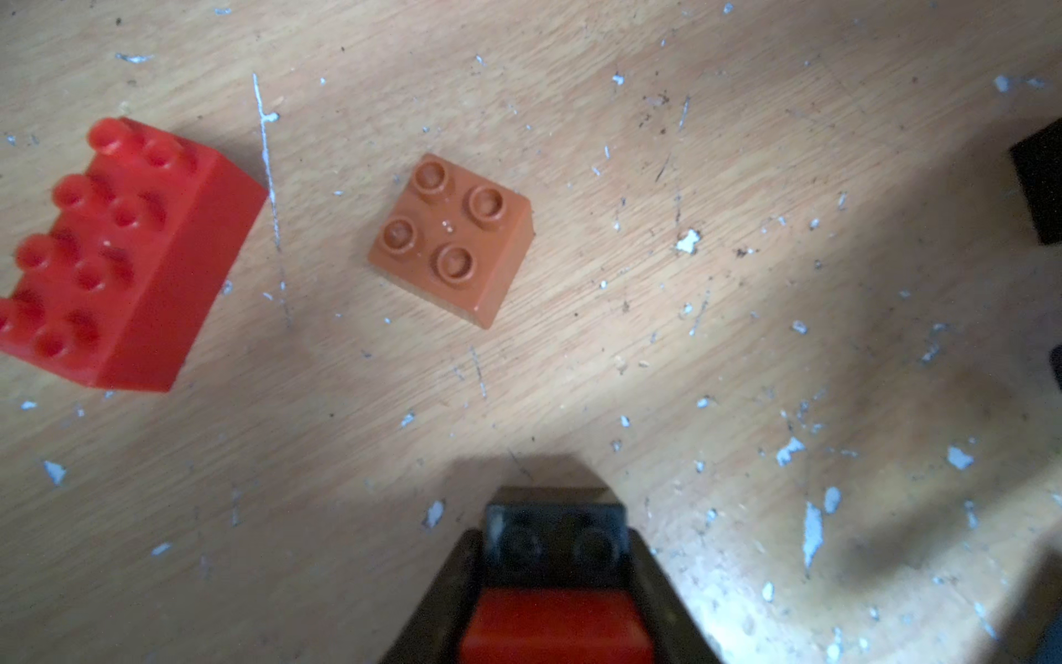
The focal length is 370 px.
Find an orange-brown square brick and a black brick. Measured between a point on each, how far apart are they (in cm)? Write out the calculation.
Orange-brown square brick: pixel (451, 238), depth ≈ 9.2 cm
Black brick: pixel (555, 540), depth ≈ 8.1 cm
Offset in the image plane ≈ 6.9 cm
Depth offset = 9.2 - 8.1 = 1.1 cm
Distance = √(offset in the image plane² + depth offset²) = √(6.9² + 1.1²) = 7.0 cm
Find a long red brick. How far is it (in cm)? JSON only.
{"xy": [115, 259], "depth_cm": 9.1}
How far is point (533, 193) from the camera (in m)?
0.114
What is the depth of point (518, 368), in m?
0.105
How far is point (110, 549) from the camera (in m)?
0.097
